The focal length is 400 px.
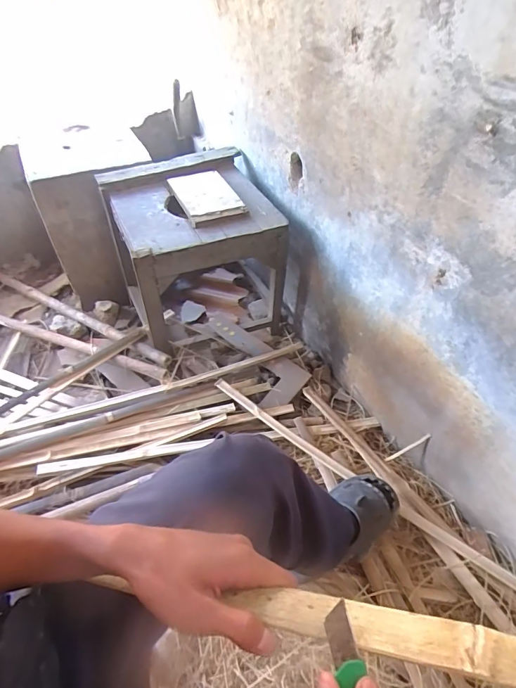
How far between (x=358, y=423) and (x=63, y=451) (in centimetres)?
75.6

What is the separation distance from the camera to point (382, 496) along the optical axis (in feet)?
2.768

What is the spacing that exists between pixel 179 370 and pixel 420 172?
809mm

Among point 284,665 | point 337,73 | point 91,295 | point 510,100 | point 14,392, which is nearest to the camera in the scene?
point 510,100

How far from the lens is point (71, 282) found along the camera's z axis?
4.768 feet

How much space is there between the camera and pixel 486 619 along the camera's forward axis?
0.733m

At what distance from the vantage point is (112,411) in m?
1.058

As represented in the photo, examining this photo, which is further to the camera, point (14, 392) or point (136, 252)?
point (14, 392)

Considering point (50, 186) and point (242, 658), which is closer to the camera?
point (242, 658)

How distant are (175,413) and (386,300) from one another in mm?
608

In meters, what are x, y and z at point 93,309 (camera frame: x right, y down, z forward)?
(-0.579, -0.123, 1.406)

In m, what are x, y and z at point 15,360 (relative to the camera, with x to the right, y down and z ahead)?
(-0.776, 0.053, 1.278)

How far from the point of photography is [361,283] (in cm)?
95.4

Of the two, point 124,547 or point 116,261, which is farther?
point 116,261

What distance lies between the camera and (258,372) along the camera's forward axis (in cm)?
120.2

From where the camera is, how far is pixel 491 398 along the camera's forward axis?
0.726m

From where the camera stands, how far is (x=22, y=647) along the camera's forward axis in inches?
12.37

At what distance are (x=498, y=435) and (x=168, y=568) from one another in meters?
0.672

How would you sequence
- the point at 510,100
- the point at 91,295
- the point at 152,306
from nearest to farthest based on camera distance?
the point at 510,100
the point at 152,306
the point at 91,295

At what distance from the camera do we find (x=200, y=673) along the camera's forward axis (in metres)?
0.705

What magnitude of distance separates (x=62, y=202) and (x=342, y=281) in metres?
0.867

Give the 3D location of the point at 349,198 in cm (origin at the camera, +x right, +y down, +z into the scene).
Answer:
(20.5, -32.9, 89.9)

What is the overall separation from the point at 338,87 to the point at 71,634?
1.055 meters
